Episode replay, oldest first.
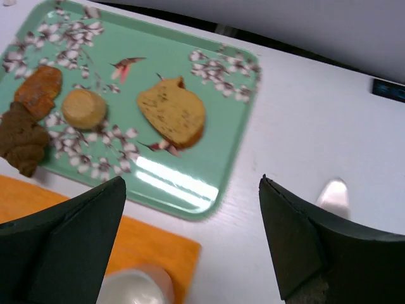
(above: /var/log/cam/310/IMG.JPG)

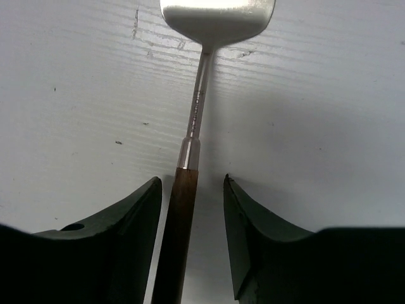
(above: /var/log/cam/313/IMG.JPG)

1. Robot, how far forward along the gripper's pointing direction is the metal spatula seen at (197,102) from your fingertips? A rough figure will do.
About 1 in, forward only.
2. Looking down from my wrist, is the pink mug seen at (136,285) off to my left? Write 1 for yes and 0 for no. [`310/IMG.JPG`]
1
